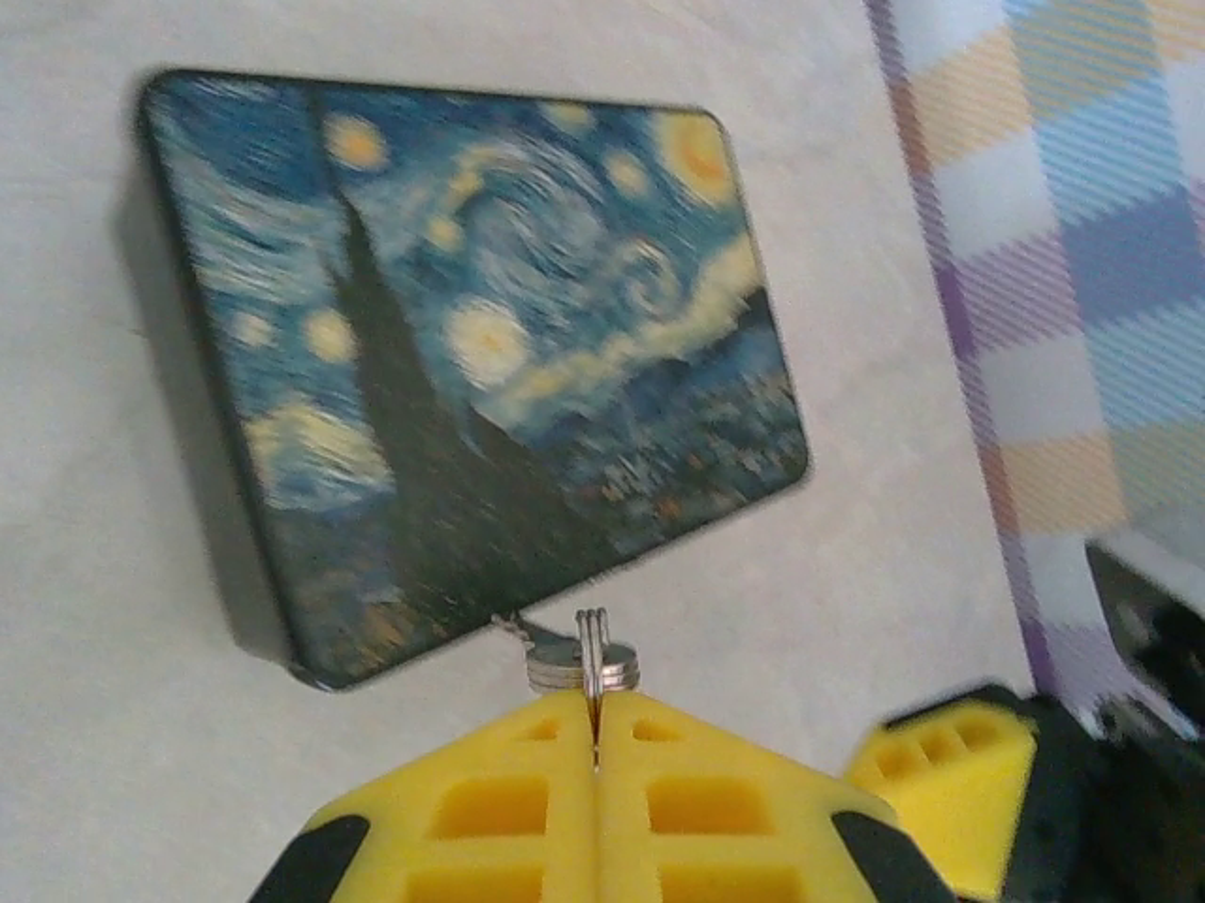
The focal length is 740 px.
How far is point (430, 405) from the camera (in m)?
0.23
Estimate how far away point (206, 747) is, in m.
0.26
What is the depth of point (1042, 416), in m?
0.66
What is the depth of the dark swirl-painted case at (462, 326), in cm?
24.4
